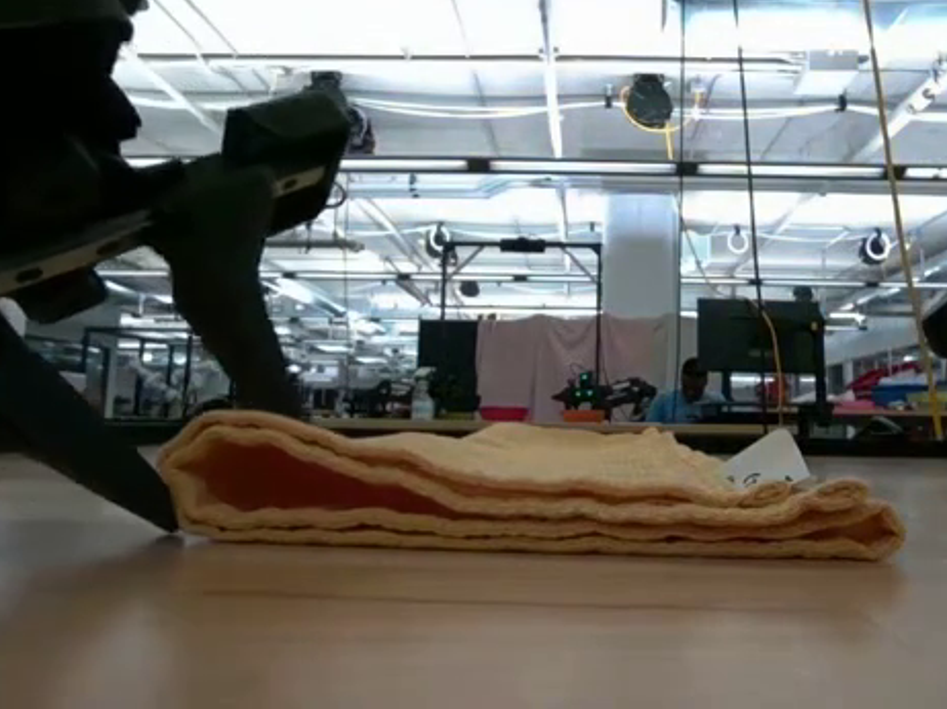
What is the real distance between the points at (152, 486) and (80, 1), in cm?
10.9
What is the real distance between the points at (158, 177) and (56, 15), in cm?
6.3
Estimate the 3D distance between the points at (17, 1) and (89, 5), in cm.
1.2
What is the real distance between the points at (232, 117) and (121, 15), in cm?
5.8
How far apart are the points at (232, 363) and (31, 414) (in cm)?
5.3
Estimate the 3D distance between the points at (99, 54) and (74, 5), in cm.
2.5
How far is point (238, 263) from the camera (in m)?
0.194
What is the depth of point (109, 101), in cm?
18.0
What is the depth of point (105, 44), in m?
0.158
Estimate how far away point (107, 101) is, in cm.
18.0
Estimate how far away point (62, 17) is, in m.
0.136
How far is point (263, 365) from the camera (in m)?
0.188
